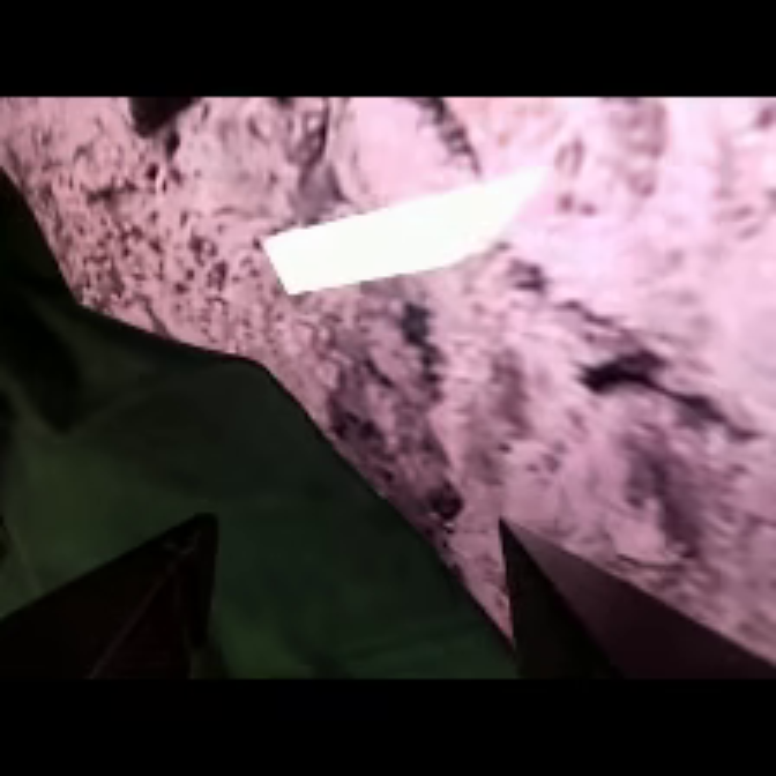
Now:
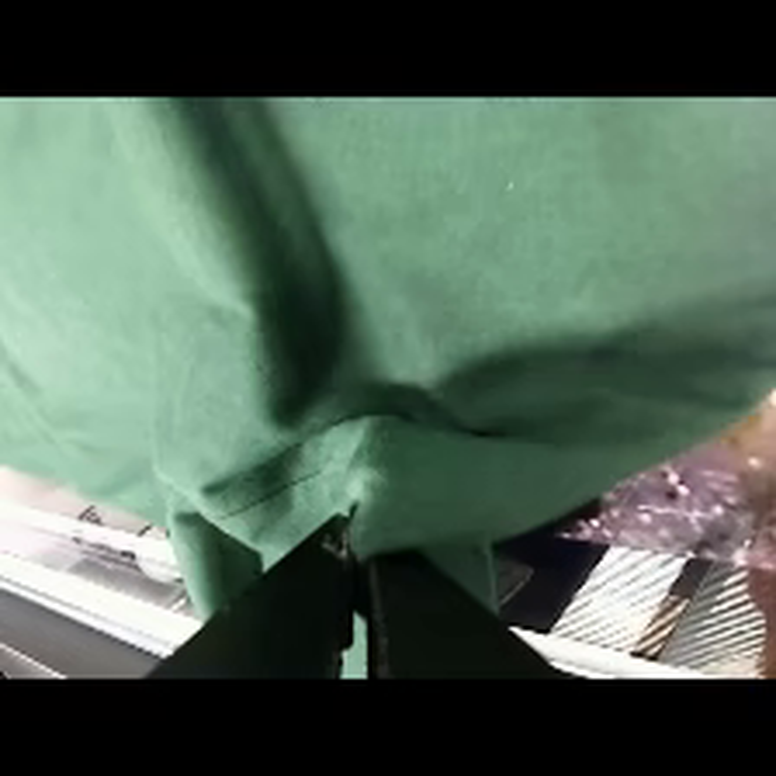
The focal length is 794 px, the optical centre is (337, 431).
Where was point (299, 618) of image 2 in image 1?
on the gripper
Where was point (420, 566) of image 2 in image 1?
on the gripper
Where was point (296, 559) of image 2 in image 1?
on the gripper
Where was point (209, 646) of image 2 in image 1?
on the gripper
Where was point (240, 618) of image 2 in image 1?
on the gripper
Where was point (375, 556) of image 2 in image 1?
on the gripper
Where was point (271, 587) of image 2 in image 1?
on the gripper
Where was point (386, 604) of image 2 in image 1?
on the gripper
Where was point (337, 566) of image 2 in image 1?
on the gripper
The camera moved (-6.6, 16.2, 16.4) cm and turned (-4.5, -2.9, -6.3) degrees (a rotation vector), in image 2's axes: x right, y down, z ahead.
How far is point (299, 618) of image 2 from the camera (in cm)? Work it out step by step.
Same point in image 1: it moves with the camera, so can't triangulate
Depth by eye ≈ 11.5 cm
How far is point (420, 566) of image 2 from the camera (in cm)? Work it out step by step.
Same point in image 1: it moves with the camera, so can't triangulate
Depth by eye ≈ 13.5 cm
